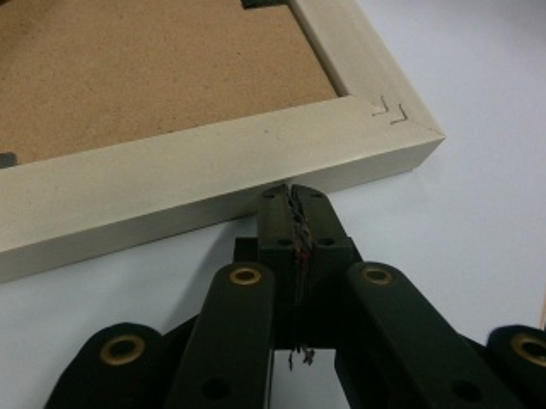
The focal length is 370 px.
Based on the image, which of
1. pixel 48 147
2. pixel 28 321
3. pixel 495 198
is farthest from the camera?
pixel 495 198

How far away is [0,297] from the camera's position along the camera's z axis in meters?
0.129

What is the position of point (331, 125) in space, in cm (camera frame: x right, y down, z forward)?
(2.5, -3.4, 15.8)

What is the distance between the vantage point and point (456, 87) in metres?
0.208

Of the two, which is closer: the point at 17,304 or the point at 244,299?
the point at 244,299

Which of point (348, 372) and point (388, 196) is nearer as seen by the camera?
point (348, 372)

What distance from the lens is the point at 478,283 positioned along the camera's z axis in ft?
0.521

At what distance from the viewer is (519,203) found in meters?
0.181

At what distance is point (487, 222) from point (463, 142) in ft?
0.144

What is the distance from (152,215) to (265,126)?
0.193 ft

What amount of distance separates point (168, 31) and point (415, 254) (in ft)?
0.535

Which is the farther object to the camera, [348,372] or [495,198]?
[495,198]

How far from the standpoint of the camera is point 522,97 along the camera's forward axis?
0.212 metres

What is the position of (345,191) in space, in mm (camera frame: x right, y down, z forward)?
(32, -6, 169)

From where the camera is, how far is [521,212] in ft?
0.586

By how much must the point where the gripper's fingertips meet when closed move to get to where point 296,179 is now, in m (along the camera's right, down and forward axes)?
(0.005, -0.017, 0.032)

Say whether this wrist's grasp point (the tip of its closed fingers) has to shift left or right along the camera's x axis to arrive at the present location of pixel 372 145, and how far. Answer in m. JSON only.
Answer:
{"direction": "right", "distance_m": 0.037}

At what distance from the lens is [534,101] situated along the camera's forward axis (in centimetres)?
21.2

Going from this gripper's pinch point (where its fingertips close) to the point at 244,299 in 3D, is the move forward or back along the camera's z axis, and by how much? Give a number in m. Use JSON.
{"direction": "back", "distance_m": 0.047}

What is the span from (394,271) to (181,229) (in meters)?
0.093

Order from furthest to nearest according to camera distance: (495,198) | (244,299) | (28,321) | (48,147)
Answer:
1. (495,198)
2. (48,147)
3. (28,321)
4. (244,299)

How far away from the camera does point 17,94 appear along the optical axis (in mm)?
162

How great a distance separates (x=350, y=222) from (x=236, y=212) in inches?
1.96

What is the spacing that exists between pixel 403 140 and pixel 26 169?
0.488 ft

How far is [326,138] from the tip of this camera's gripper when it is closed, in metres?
0.056

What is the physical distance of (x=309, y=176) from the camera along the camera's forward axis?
0.148m

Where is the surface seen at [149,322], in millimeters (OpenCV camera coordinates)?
(-45, 43, 133)
